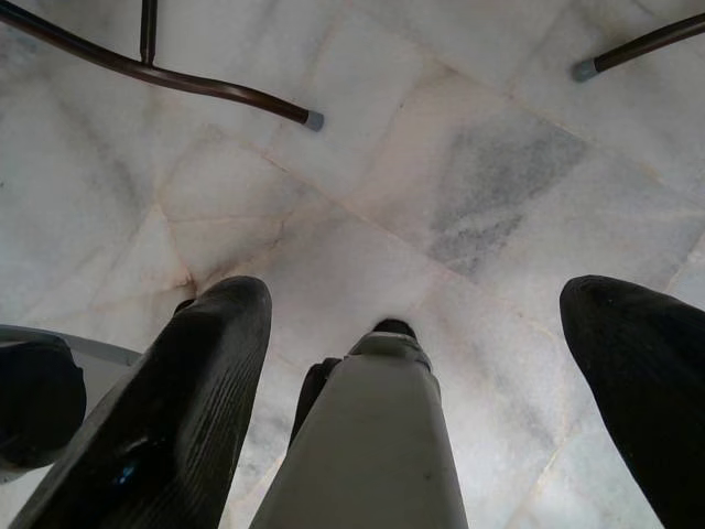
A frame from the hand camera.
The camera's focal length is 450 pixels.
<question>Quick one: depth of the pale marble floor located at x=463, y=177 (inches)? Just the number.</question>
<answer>24.9</answer>
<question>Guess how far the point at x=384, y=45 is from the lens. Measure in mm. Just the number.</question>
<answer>667</answer>
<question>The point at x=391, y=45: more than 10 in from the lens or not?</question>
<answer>yep</answer>
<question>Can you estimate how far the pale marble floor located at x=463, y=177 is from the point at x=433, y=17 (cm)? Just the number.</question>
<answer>25.0</answer>
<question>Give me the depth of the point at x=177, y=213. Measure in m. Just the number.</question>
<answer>0.681</answer>
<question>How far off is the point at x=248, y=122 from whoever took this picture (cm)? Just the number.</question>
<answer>68.0</answer>
